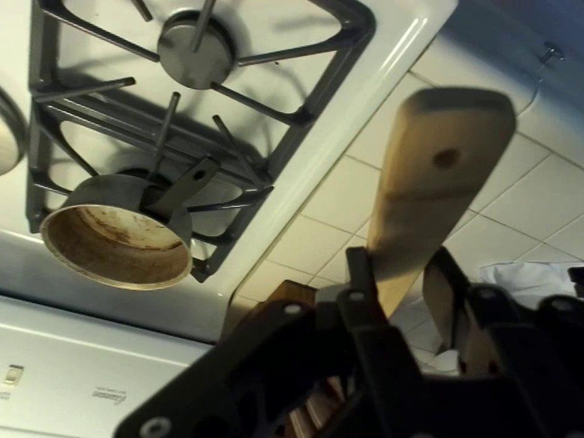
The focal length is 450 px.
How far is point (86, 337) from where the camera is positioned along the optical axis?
58.6 centimetres

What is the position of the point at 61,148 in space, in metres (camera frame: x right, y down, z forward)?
(-0.246, -0.076, 0.493)

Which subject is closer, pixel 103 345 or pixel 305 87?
pixel 305 87

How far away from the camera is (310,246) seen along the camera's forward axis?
0.620m

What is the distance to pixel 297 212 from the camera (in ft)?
1.915

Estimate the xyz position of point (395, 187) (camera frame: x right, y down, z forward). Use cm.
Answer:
(2.8, -0.8, 11.7)

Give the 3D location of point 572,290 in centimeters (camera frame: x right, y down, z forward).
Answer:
(39.3, 10.0, 60.2)

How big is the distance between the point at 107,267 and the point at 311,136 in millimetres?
318

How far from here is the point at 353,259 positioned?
0.155 metres

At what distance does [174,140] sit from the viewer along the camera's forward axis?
1.639 ft

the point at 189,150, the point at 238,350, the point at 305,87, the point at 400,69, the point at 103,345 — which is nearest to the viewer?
the point at 238,350

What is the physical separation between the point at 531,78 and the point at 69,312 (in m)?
0.612

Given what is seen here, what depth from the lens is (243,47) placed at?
17.39 inches

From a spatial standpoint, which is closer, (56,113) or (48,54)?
(48,54)

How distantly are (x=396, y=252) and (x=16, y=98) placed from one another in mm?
488

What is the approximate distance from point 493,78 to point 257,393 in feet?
1.338

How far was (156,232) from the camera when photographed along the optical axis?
0.587 meters

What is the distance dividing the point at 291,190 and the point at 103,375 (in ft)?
1.096

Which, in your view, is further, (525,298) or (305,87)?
(525,298)

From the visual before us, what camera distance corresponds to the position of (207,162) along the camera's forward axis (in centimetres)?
42.1

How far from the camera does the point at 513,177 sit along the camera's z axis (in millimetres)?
497

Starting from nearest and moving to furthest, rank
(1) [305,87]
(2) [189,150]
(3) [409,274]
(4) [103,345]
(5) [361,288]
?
(5) [361,288] < (3) [409,274] < (1) [305,87] < (2) [189,150] < (4) [103,345]

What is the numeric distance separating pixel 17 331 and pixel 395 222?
57.6 cm
